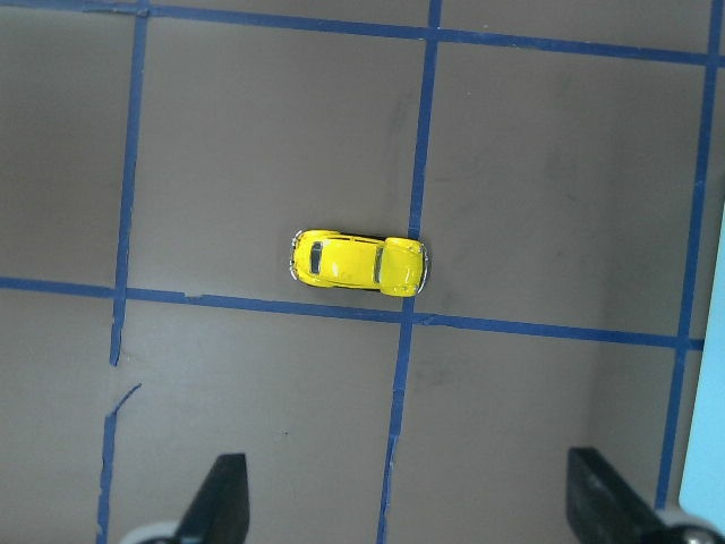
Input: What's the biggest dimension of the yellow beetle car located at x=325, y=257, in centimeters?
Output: I'd say 11.3 centimeters.
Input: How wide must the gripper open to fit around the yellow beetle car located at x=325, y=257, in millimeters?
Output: 41 millimeters wide.
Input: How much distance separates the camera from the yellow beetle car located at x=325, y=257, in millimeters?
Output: About 409 millimeters from the camera.
